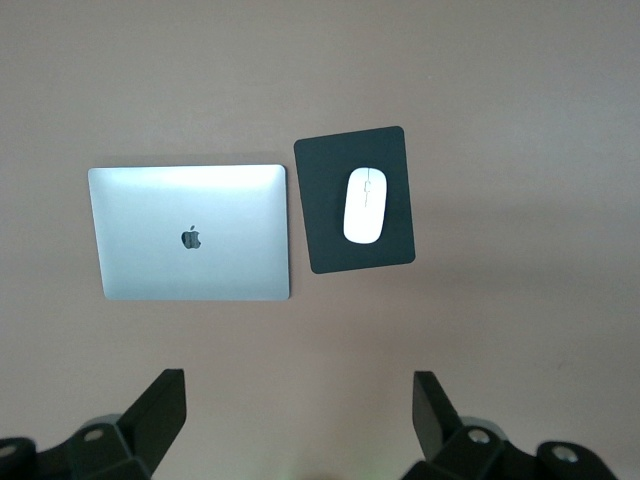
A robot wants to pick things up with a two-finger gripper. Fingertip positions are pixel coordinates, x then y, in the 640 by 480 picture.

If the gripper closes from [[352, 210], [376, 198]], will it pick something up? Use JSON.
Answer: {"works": false, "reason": "too_narrow"}

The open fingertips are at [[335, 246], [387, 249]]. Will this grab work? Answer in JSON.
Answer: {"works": false, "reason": "slips"}

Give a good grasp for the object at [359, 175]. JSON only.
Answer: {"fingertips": [[338, 203], [389, 207]]}

